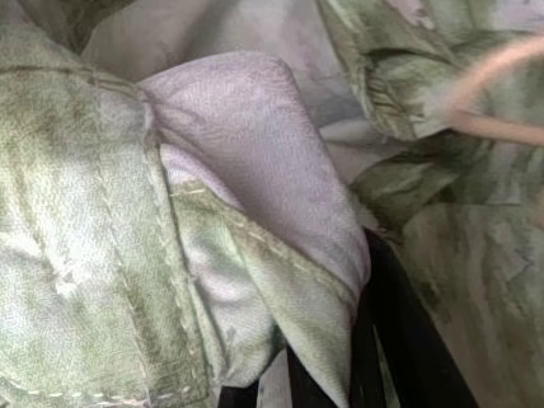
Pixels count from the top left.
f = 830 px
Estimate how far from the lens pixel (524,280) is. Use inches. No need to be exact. Close to 14 in.
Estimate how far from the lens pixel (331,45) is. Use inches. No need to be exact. Close to 11 in.
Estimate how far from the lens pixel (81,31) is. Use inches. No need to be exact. Close to 10 in.
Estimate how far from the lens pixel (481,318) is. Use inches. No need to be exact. Close to 13 in.
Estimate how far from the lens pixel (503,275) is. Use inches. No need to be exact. Close to 14 in.
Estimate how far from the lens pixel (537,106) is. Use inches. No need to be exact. Close to 14 in.
